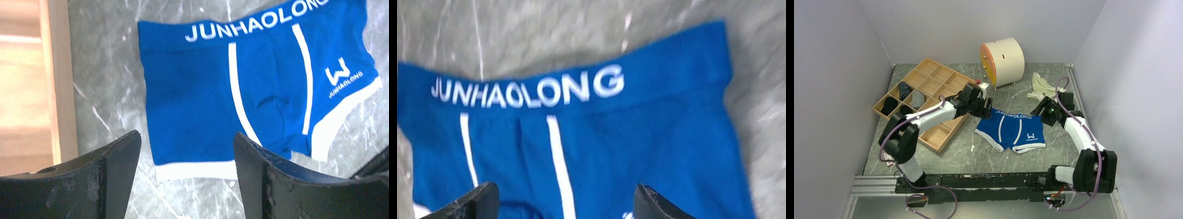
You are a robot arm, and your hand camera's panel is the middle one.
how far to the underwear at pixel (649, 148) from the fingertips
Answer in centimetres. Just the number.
7.9
